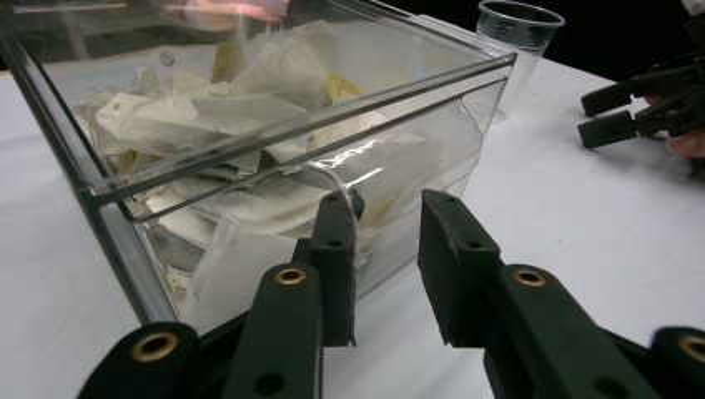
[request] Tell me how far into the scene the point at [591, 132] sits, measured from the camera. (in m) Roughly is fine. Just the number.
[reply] 0.32
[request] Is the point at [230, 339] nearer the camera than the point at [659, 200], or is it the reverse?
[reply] point at [230, 339]
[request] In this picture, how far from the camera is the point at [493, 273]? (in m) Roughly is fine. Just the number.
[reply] 0.07
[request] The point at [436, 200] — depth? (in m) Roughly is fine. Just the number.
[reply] 0.10
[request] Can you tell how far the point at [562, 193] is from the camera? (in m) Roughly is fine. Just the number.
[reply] 0.27
